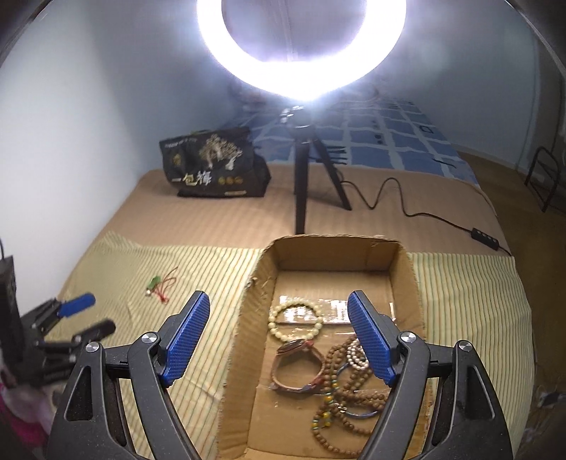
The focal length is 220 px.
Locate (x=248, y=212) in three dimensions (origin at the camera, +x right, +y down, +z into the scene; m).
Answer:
(-0.055, -0.042, 0.405)

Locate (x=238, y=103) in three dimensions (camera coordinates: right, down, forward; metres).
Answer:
(-0.204, -0.669, 0.947)

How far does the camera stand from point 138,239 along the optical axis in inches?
15.81

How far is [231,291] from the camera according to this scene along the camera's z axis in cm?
28.9

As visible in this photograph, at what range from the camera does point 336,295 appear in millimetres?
253

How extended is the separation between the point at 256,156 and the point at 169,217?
0.232 meters

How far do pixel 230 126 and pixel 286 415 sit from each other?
1.012m

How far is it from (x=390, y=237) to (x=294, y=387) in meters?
0.255

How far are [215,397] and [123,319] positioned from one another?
20.6 centimetres

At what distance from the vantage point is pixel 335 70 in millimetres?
175

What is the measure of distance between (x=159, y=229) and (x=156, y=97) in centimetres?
50.4

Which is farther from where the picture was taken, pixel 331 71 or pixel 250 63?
pixel 250 63

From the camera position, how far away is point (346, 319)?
0.230m

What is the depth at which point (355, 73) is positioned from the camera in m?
0.166

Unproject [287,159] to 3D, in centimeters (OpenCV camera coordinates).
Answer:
(2.3, -19.8, 54.9)

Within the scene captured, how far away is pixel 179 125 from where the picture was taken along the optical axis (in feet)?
2.251

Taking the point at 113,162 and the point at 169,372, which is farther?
the point at 113,162

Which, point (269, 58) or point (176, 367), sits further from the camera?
point (269, 58)

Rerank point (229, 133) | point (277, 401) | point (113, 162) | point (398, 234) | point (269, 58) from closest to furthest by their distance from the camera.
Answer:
point (277, 401) < point (269, 58) < point (398, 234) < point (229, 133) < point (113, 162)

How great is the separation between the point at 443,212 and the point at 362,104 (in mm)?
746

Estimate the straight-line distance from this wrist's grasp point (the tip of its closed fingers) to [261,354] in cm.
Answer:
12.9

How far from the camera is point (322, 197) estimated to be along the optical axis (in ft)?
1.326

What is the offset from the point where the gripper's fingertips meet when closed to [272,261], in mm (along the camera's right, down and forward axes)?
(-8, -3, 143)

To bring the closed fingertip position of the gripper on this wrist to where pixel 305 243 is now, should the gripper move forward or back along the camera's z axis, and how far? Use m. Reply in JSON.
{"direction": "forward", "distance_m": 0.128}

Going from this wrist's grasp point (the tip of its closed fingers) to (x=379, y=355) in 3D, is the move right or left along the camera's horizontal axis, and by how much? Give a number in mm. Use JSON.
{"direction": "right", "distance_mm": 38}

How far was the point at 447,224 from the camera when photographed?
30.6 centimetres

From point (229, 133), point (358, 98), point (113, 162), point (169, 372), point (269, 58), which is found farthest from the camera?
point (358, 98)
